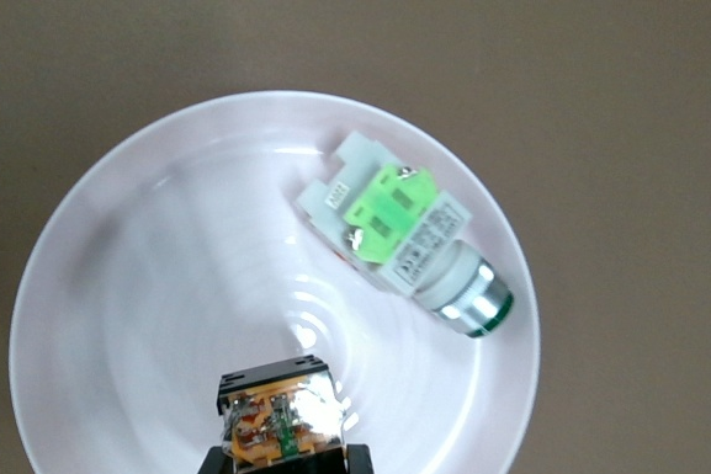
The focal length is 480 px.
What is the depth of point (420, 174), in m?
0.156
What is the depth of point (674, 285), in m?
0.211
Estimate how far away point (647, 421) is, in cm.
21.5
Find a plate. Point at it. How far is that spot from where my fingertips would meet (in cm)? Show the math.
Where the fingertips would meet: pixel (288, 471), depth ≈ 16.4 cm
Plate: pixel (178, 271), depth ≈ 17.0 cm
Forward = object depth − fingertip depth = 17.0 − 16.4 = 0.6 cm
Right of the fingertips ≈ -4.0 cm
Down from the fingertips ≈ -6.9 cm
Total distance = √(forward² + right² + down²) = √(0.6² + (-4.0)² + (-6.9)²) = 8.0 cm
